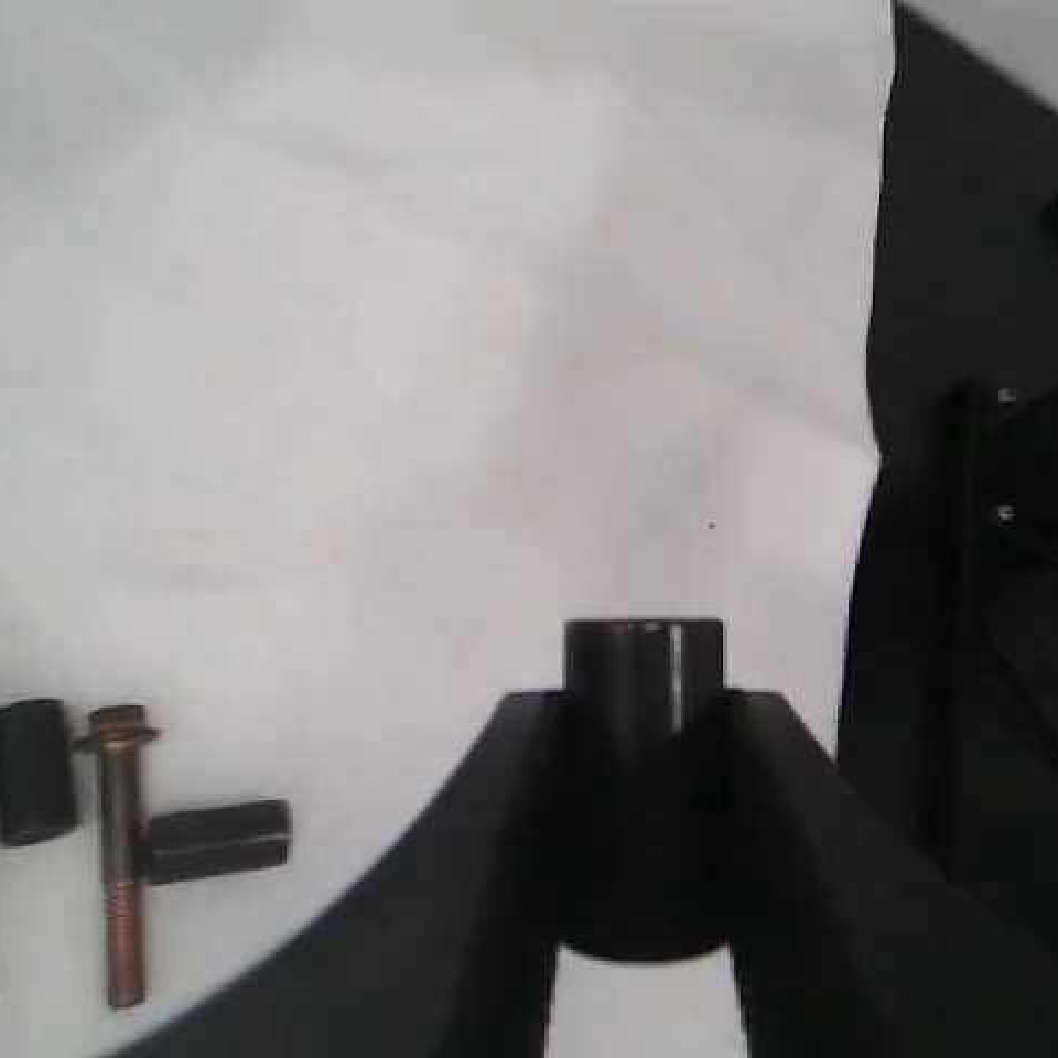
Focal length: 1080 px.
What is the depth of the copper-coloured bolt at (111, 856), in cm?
26.5
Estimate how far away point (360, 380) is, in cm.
37.9
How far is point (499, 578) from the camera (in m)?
0.370
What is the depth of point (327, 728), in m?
0.322
